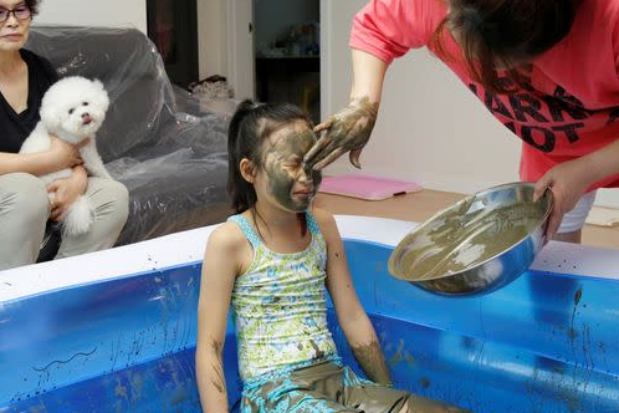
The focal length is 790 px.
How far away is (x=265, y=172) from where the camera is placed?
1.39 meters

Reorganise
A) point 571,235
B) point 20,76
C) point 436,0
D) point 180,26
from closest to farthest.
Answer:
point 436,0
point 571,235
point 20,76
point 180,26

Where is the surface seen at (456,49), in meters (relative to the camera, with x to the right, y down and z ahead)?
(0.25, -0.27, 1.35)

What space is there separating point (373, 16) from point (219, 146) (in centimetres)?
163

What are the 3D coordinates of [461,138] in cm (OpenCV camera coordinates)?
(83, -37, 433)

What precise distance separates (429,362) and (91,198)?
1129 millimetres

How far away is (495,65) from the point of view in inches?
45.8

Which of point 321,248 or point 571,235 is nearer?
point 321,248

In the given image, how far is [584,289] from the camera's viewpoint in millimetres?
1492

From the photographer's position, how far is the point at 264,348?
1432mm

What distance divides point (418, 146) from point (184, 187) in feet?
7.26

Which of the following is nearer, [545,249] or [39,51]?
[545,249]

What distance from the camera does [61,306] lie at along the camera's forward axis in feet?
4.70

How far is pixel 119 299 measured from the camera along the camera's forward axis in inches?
59.4

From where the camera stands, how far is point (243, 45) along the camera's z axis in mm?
5671

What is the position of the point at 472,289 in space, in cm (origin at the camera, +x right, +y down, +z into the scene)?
(25, 13, 122)

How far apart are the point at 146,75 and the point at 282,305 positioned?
1986 millimetres

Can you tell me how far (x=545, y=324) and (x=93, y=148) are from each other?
4.70 ft

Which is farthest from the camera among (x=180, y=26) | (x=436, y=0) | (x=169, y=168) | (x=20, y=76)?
(x=180, y=26)

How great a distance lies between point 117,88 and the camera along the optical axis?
10.1 ft

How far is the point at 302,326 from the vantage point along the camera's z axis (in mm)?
1457

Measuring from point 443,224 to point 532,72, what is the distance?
358 mm
